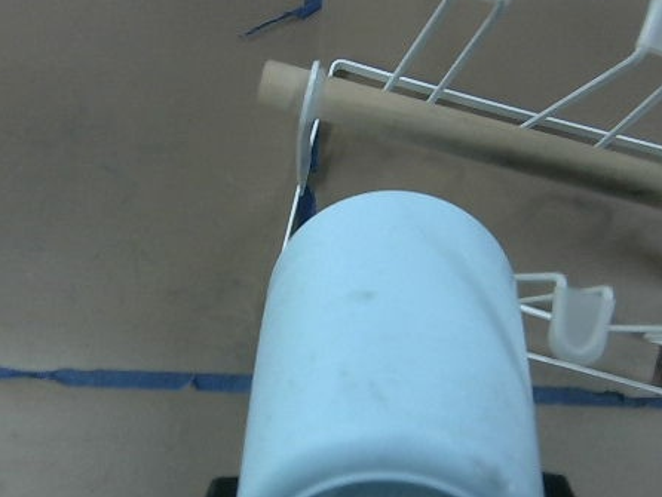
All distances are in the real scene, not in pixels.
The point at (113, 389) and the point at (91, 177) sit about 0.116 m from each other.
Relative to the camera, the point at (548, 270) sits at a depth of 0.378 m.
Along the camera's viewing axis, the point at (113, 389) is 0.373 m out.
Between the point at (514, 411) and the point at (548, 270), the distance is 0.265 m.
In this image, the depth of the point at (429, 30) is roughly 0.383 m.
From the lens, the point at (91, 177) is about 0.377 m away.
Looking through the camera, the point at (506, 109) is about 0.380 m away.
